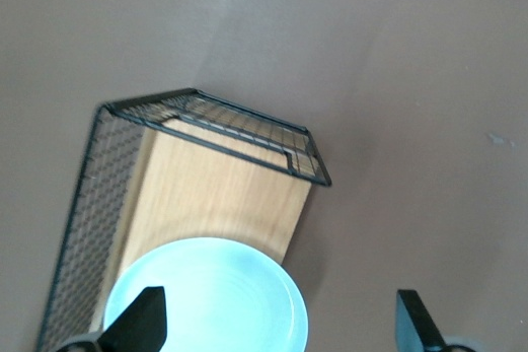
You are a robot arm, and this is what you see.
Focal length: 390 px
sideways move to the light-blue plate near (237, 317): 0.057 meters to the left
the light-blue plate near (237, 317) distance along gripper axis: 0.199 meters
